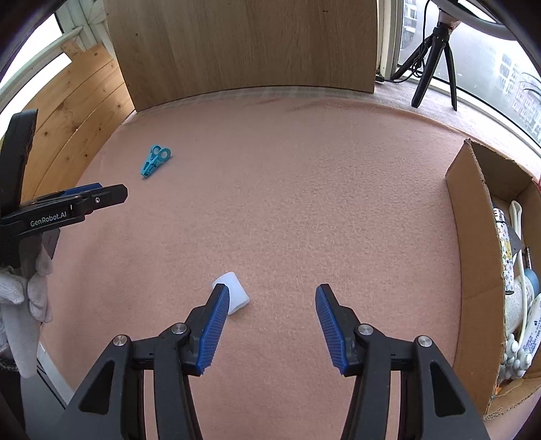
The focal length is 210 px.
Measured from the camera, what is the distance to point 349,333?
0.073 m

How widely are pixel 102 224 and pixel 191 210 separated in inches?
6.47

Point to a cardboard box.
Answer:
(473, 244)

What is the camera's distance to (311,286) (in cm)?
16.1

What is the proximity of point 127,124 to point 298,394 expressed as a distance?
58.9 centimetres

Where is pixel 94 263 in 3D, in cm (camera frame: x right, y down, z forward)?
(-23.9, 3.9, 20.5)

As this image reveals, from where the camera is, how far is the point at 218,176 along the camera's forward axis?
225 millimetres

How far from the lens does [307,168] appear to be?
211 millimetres

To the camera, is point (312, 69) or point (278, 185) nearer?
point (278, 185)

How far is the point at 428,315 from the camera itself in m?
0.131

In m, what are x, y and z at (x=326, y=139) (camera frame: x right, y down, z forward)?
(0.066, -0.115, 0.227)

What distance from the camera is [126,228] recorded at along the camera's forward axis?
21.8 cm

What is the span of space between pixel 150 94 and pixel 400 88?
1.807 feet

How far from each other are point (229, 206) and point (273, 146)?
0.303 feet

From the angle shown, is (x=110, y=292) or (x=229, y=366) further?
(x=110, y=292)

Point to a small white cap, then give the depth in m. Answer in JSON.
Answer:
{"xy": [235, 291], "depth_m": 0.155}

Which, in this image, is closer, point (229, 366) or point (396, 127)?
point (229, 366)

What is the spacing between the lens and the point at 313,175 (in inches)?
8.10

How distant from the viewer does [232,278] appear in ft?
0.528
